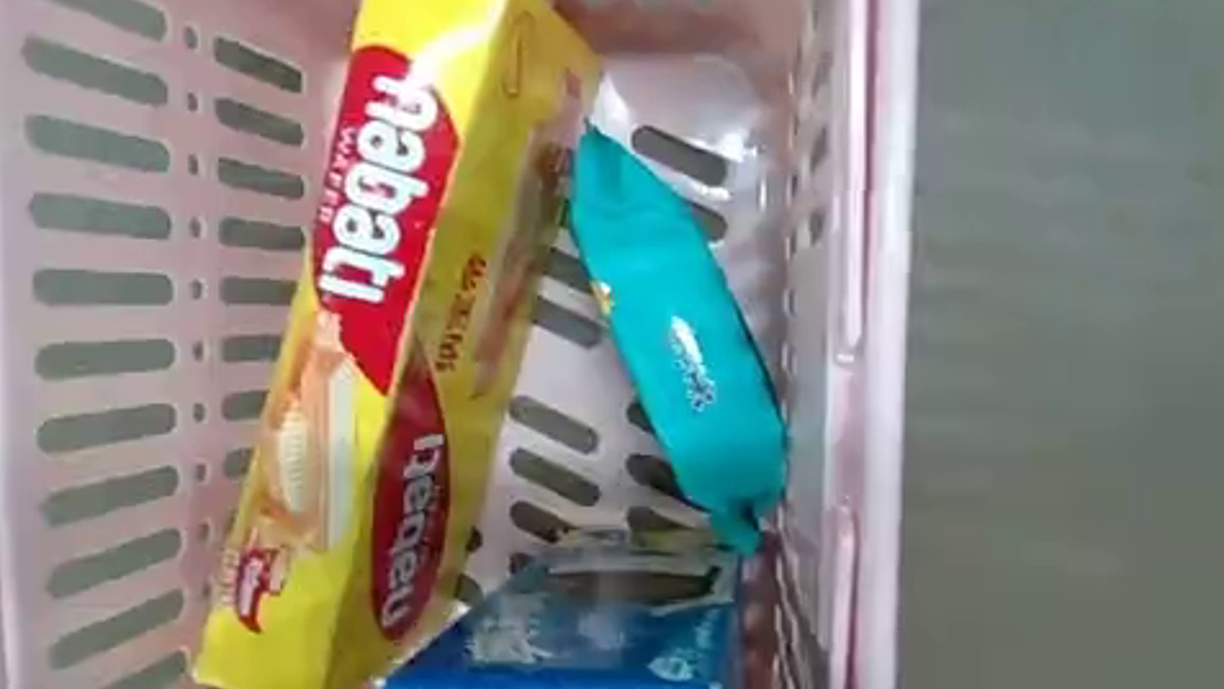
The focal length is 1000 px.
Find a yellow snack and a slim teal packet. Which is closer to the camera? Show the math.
Yellow snack: at (469, 80), depth: about 24.3 cm
Slim teal packet: at (657, 278), depth: about 29.0 cm
Comparison: 24.3 < 29.0
Closer to the camera: yellow snack
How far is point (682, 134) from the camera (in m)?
0.331
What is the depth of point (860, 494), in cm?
18.8
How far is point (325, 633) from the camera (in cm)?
25.8
